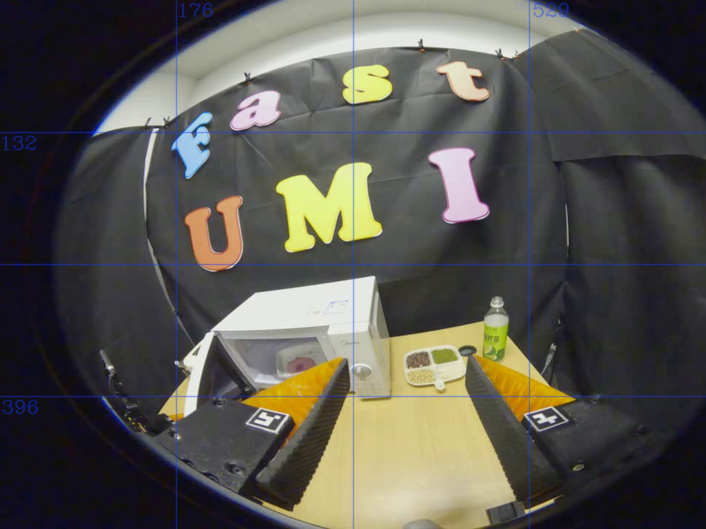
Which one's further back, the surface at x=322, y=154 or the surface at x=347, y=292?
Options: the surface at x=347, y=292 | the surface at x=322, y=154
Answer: the surface at x=322, y=154
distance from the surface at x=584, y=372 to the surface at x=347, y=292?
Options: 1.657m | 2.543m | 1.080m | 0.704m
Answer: 1.080m
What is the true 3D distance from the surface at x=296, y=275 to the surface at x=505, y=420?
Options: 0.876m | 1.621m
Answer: 0.876m
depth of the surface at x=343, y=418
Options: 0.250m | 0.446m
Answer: 0.446m
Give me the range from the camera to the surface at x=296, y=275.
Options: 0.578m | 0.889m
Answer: 0.889m
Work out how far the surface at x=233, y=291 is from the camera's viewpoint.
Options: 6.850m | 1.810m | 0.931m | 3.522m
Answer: 0.931m
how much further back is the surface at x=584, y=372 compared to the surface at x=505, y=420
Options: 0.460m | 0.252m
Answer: 0.460m
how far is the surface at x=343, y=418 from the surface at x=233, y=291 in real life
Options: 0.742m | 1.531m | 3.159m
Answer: 0.742m
